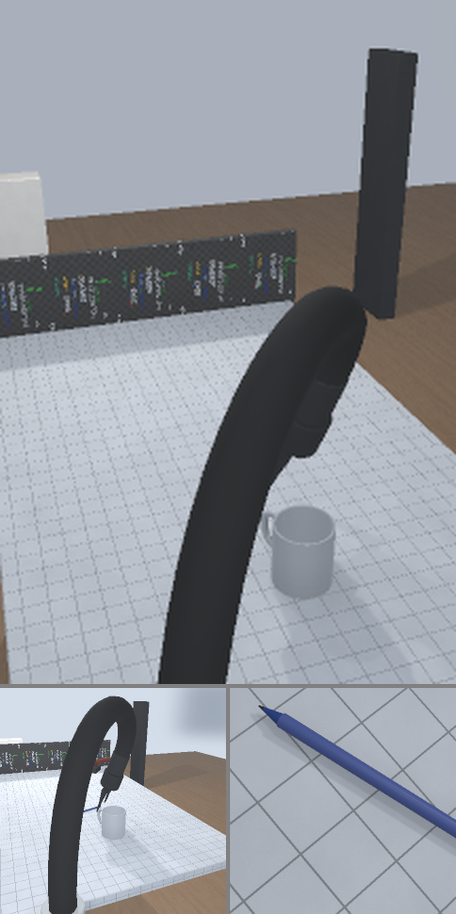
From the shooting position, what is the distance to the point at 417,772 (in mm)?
176

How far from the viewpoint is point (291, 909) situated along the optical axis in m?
0.168

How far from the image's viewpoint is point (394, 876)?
16.8 cm

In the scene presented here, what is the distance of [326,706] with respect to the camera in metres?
0.183

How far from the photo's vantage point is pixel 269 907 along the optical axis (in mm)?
169

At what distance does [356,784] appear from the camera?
6.93 inches
